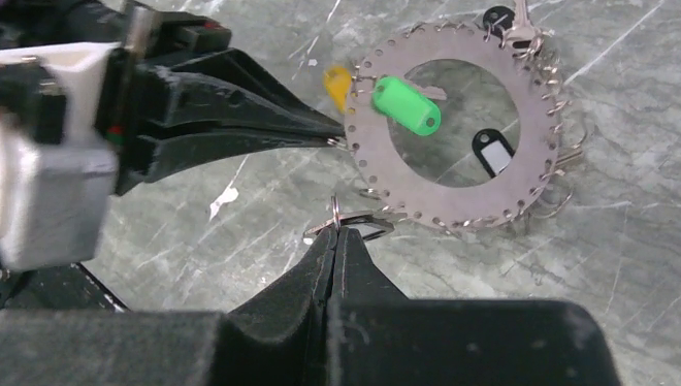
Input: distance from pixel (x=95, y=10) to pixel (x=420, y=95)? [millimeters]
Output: 176 mm.
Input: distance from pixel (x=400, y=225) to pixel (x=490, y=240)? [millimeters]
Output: 61 mm.
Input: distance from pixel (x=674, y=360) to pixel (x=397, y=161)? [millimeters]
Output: 194 mm.
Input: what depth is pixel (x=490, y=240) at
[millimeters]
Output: 291 mm.
